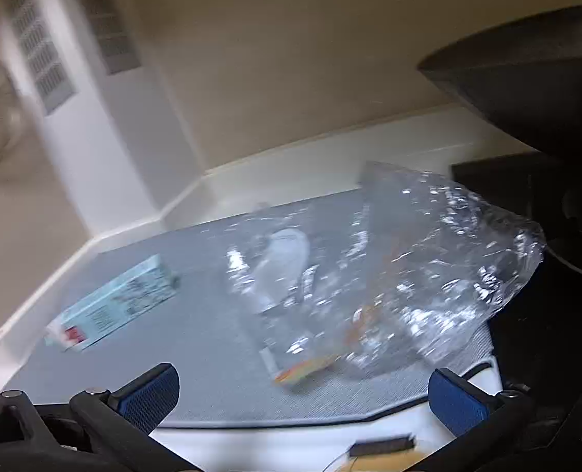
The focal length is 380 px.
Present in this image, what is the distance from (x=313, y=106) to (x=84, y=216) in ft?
1.218

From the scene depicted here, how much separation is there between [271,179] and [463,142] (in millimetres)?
274

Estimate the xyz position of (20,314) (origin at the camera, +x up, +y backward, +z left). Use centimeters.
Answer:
(-9.0, -39.7, 34.8)

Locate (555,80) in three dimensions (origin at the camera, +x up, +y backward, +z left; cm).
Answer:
(6.7, -11.9, -10.5)

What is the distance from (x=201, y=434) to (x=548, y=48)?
1.361ft

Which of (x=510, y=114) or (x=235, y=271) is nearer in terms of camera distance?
(x=510, y=114)

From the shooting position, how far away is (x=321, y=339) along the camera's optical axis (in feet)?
0.682

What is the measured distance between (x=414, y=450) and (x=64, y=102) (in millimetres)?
543

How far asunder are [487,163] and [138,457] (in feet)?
1.338

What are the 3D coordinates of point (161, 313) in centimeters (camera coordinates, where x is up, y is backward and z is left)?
(-7.1, -34.3, 12.3)

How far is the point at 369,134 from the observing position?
1.603 feet

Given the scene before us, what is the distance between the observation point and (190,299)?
34.5 cm

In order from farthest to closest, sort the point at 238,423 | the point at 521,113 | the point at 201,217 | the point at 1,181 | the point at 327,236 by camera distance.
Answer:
1. the point at 201,217
2. the point at 1,181
3. the point at 327,236
4. the point at 238,423
5. the point at 521,113

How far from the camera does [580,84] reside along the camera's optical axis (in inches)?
4.33

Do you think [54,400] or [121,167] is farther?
[121,167]

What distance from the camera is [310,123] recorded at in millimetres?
516

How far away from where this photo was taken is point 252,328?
0.267 meters

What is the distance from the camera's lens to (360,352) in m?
0.175

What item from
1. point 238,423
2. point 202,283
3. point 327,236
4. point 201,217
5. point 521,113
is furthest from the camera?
point 201,217

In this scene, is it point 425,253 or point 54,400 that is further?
point 54,400

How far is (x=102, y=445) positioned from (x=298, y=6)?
1.676 ft

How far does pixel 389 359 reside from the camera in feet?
0.559

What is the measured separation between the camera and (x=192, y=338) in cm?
28.8
